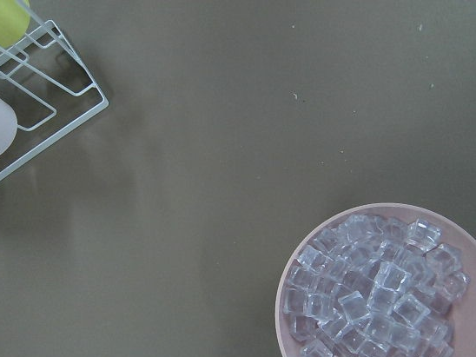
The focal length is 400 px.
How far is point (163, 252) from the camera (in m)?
0.466
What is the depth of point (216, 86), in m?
0.482
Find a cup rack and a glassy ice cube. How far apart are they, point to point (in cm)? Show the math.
Cup rack: at (13, 69), depth ≈ 50.5 cm
Glassy ice cube: at (422, 234), depth ≈ 37.2 cm
Difference in the image plane ≈ 49.0 cm
Depth difference = 50.5 - 37.2 = 13.3 cm
Total distance = √(difference in the image plane² + depth difference²) = √(49.0² + 13.3²) = 50.8 cm
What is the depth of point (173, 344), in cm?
45.3
